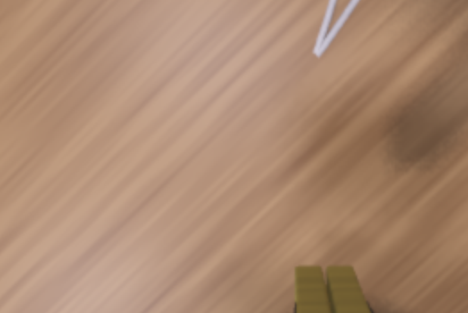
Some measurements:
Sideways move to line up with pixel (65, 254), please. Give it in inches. Left 4.3 in
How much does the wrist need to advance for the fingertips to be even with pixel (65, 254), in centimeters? Approximately 8.5 cm
